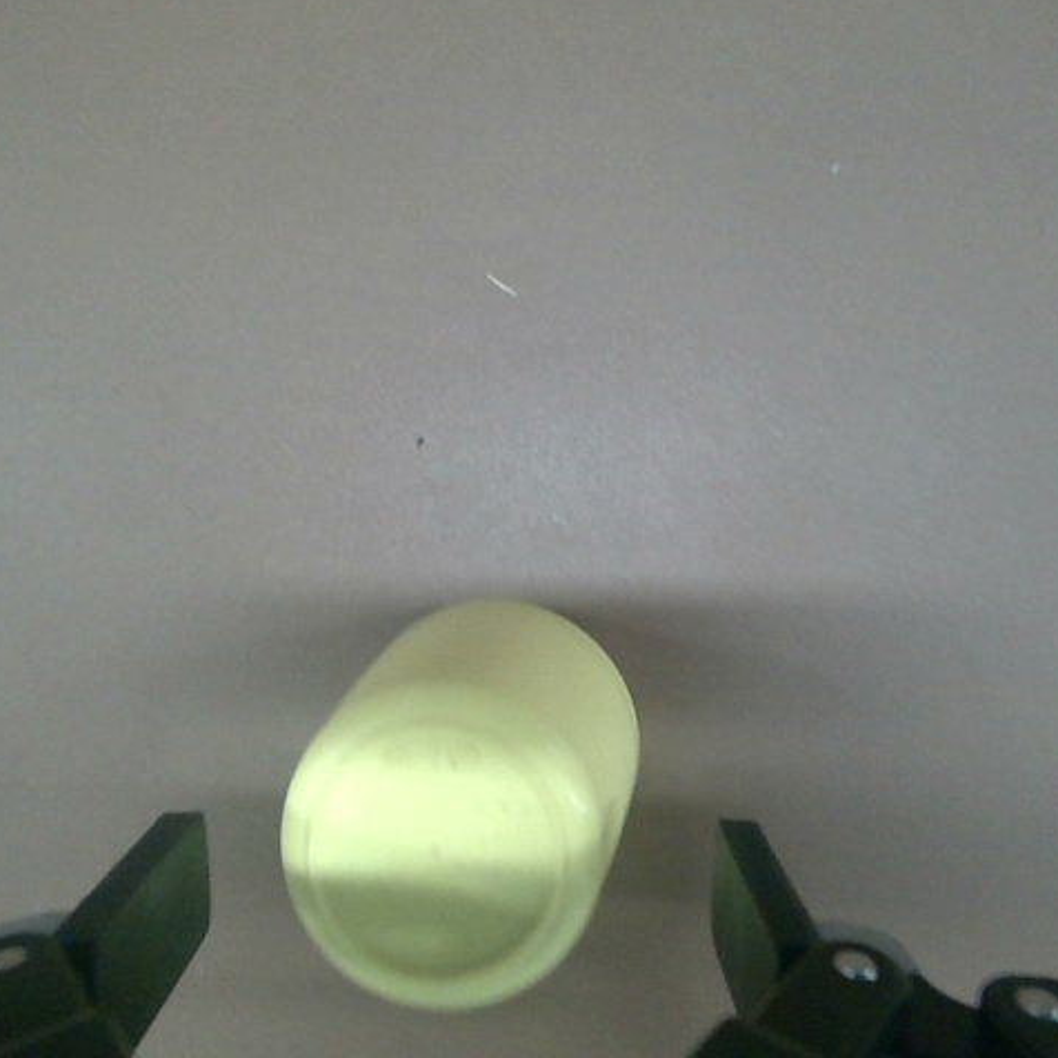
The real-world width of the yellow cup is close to 0.055m.
